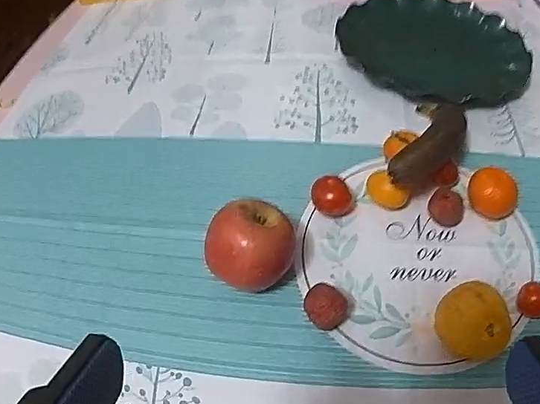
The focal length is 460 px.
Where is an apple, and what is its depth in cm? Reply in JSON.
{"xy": [251, 234], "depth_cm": 31.1}
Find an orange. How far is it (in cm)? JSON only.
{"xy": [491, 187], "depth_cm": 35.8}
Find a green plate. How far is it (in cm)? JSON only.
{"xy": [433, 50], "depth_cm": 52.5}
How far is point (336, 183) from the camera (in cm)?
37.2
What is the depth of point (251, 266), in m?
0.310
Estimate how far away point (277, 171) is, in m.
0.417
